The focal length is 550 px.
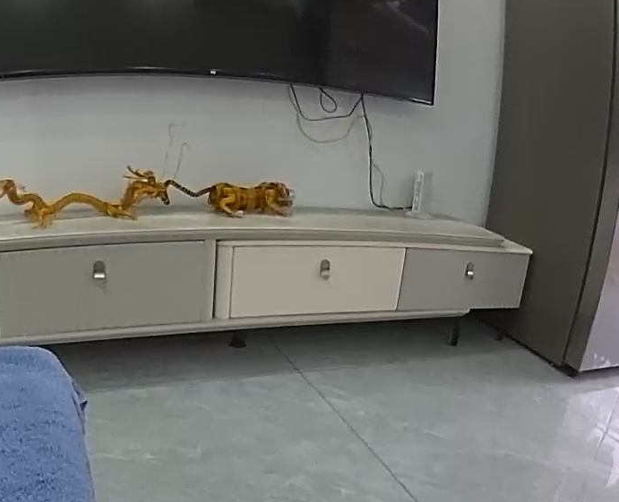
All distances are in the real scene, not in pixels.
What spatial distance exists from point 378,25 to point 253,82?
46.3 centimetres

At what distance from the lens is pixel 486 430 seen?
1380mm

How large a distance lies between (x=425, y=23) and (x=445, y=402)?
4.065 ft

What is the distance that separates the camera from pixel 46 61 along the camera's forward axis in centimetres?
133.4

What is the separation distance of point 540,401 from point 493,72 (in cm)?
124.0

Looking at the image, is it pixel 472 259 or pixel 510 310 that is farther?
pixel 510 310

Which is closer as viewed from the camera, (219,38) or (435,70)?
(219,38)

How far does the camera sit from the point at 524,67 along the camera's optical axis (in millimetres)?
1958

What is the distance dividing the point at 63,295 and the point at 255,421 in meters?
0.581

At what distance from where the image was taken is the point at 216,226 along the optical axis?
4.773ft

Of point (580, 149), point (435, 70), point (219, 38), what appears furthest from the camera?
point (435, 70)

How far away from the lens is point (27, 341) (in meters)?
1.288

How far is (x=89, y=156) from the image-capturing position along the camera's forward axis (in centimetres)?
151.5

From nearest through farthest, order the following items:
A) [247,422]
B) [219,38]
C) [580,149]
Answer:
[247,422], [219,38], [580,149]

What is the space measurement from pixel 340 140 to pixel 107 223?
829mm

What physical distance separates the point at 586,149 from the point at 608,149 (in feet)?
0.318

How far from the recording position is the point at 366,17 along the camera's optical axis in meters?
1.695

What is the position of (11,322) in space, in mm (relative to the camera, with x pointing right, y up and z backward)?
(-750, -156, -1251)

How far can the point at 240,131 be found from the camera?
1691 millimetres

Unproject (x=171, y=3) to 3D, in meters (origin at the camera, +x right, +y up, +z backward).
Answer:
(-0.348, 0.727, -1.439)

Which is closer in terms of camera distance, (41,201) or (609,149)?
(41,201)

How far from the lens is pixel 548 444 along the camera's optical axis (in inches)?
53.22

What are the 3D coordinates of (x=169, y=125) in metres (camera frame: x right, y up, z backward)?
(-0.397, 0.386, -1.594)
